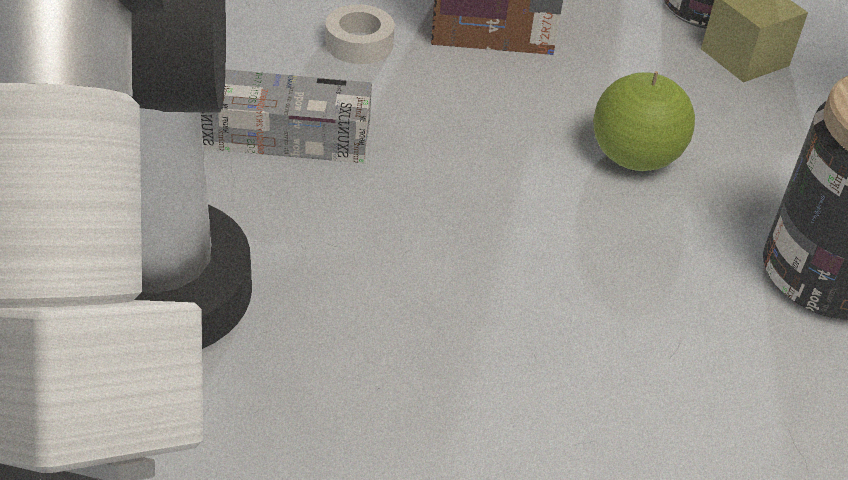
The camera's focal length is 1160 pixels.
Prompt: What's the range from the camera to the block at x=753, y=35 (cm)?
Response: 87.4 cm

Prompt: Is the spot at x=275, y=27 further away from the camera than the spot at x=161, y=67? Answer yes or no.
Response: Yes

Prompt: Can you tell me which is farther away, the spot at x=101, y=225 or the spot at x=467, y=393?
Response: The spot at x=467, y=393

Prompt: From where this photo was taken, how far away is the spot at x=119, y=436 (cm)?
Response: 35.3 cm

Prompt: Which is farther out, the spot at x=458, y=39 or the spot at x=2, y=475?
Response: The spot at x=458, y=39

